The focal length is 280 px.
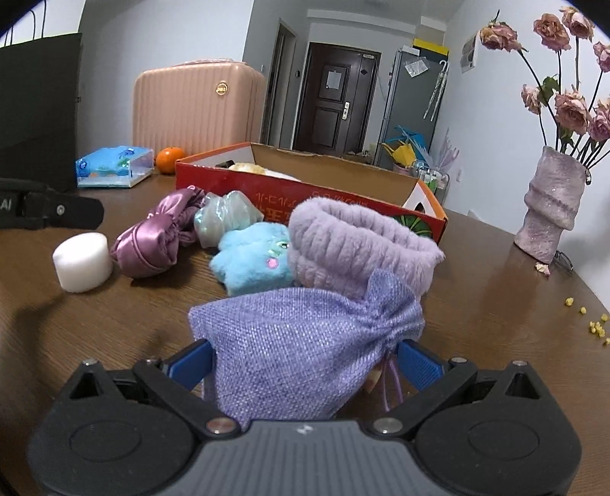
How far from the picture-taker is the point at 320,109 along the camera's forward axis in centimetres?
406.2

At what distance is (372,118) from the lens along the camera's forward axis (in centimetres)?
396.9

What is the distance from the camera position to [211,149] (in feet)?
1.711

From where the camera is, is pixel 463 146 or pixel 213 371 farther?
pixel 463 146

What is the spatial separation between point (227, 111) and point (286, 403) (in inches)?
21.39

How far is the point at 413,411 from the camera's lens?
6.1cm

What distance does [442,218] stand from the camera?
10.84 inches

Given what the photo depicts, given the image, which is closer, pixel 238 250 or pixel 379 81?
pixel 238 250

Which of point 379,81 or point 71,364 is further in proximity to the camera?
point 379,81

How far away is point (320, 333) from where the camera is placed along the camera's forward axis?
11.8cm

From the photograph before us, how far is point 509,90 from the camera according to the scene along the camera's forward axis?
0.895 meters

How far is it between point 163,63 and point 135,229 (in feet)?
10.832

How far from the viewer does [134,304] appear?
19.5cm

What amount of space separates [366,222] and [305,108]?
15.684ft

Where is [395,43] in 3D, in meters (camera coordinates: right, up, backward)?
(1.383, 3.579, -3.117)

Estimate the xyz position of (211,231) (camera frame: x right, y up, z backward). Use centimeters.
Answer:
(-8.9, 4.2, -25.4)

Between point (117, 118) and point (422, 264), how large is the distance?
3.947 meters

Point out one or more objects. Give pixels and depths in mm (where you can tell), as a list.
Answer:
- sky-blue plush (256, 260): 215 mm
- red box (343, 195)
- dark brown bench (496, 305): 279 mm
- fuzzy lavender band (358, 248)
- white foam cylinder (82, 261): 183 mm
- lilac woven pouch (305, 343): 115 mm
